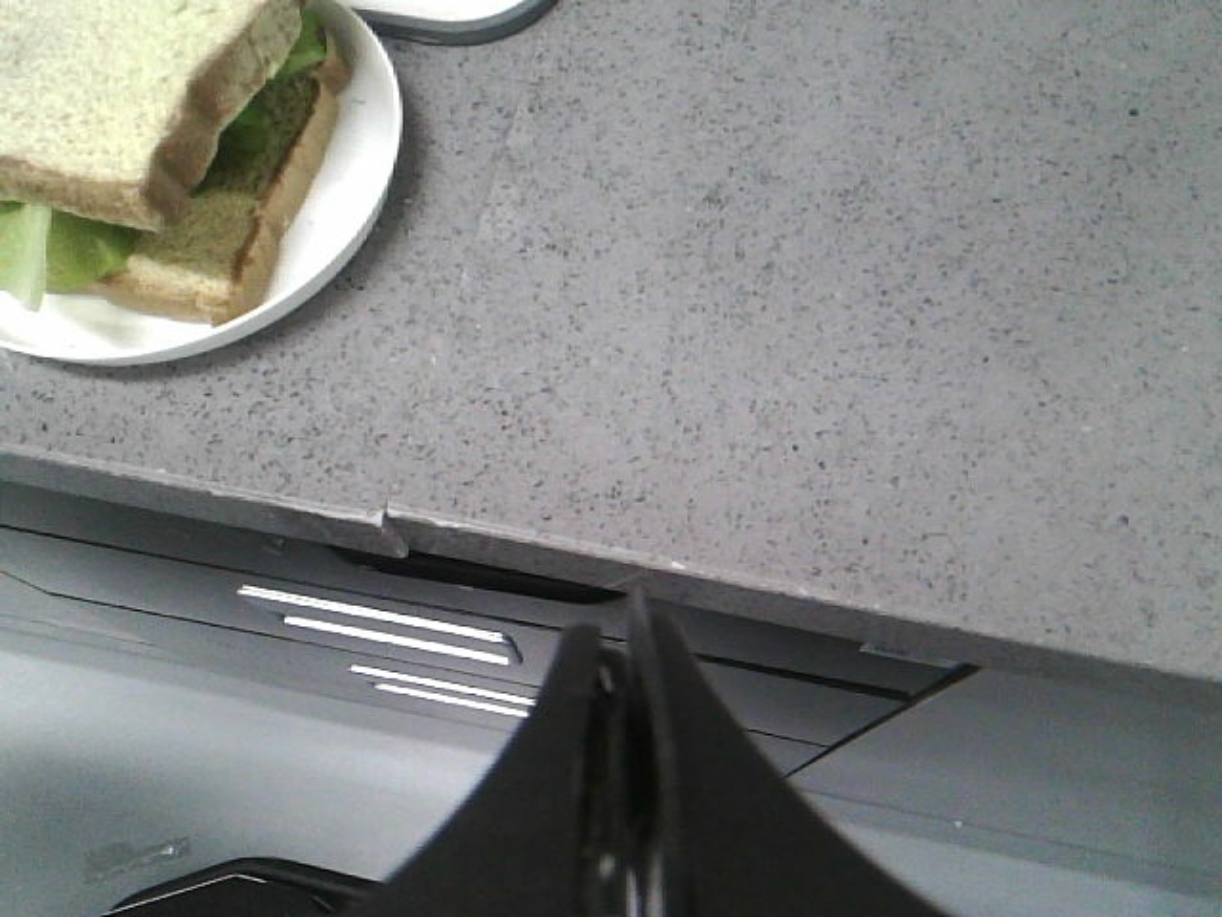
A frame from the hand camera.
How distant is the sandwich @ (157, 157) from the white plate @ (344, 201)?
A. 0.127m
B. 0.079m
B

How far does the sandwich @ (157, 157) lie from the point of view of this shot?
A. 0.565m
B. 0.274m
B

